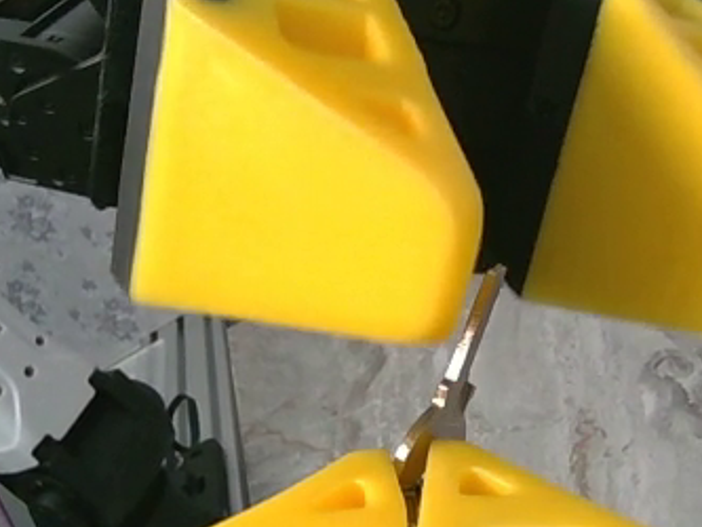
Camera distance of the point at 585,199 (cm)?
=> 12.7 centimetres
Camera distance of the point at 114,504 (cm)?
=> 47.7 centimetres
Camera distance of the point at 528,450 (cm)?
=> 48.9 centimetres
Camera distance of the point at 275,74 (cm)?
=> 7.3 centimetres
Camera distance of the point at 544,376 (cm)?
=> 52.5 centimetres
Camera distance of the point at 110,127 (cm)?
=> 15.2 centimetres
